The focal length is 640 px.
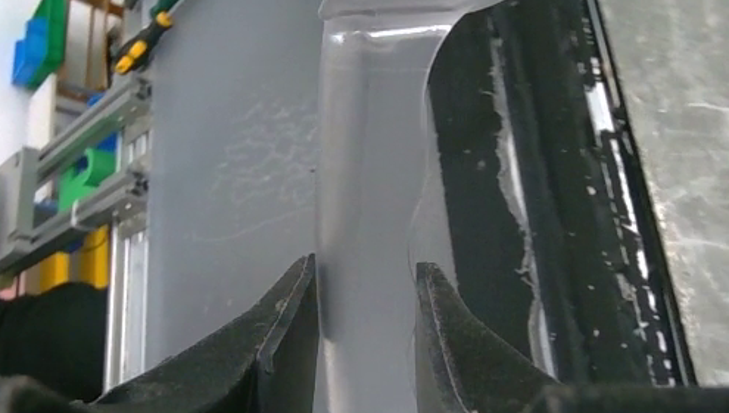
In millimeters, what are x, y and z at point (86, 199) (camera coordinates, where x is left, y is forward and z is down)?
(319, 748, -8)

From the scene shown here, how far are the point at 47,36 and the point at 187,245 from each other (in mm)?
2349

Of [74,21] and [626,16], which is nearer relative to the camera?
[626,16]

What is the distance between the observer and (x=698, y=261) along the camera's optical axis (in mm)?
308

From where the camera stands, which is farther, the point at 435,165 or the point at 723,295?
the point at 435,165

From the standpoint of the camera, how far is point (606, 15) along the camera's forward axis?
0.369 metres

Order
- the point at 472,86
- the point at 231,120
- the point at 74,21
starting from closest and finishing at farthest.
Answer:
1. the point at 472,86
2. the point at 231,120
3. the point at 74,21

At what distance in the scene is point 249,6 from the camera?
0.639m

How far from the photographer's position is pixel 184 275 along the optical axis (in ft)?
2.044

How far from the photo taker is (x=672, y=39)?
339 mm

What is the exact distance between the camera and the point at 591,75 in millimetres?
367

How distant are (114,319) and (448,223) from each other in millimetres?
447

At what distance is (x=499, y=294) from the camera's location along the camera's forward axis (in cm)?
37.6

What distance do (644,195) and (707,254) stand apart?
1.76 inches

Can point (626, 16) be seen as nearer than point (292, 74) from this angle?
Yes

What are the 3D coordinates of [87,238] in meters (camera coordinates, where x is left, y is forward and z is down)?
(0.359, 0.845, 0.041)

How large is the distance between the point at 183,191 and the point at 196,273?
3.75 inches

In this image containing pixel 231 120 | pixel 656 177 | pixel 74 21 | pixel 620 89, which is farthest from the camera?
pixel 74 21

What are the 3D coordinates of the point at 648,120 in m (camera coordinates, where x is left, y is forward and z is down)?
(-0.155, 0.340, -0.047)

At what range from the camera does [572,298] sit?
34.8 cm

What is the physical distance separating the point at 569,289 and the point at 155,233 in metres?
0.468

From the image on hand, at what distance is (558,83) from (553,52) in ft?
0.072

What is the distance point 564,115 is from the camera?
374mm
